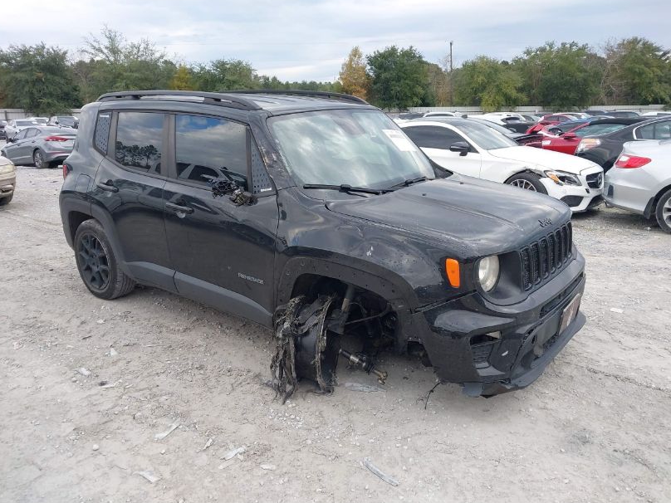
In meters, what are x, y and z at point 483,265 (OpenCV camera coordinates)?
(0.85, 0.08, 3.15)

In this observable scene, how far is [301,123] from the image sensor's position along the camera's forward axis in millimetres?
4063

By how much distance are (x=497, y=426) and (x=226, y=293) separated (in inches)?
82.1

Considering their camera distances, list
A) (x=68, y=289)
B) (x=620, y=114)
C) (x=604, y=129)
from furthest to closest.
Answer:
(x=620, y=114)
(x=604, y=129)
(x=68, y=289)

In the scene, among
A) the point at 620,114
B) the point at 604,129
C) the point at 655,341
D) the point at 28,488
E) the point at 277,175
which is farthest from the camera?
the point at 620,114

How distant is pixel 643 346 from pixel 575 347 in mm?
545

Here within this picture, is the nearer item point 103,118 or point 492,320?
point 492,320

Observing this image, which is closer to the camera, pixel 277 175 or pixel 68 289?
pixel 277 175

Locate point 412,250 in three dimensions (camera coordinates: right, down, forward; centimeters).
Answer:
(44, -1, 315)

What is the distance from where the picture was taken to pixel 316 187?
146 inches

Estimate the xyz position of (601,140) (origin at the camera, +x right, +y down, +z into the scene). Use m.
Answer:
(5.39, -2.24, 11.20)

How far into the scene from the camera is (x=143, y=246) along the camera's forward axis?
4682mm

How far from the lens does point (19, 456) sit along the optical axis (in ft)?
10.3

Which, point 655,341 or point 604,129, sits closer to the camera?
point 655,341

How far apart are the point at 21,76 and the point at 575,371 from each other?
5925 centimetres

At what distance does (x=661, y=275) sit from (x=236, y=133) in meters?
5.06

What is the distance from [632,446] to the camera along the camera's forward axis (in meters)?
3.17

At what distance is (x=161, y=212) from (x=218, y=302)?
89 cm

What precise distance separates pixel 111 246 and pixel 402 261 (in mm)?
3077

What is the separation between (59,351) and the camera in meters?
4.44

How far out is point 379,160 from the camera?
169 inches

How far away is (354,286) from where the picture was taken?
11.5 feet

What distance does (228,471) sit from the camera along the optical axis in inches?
118
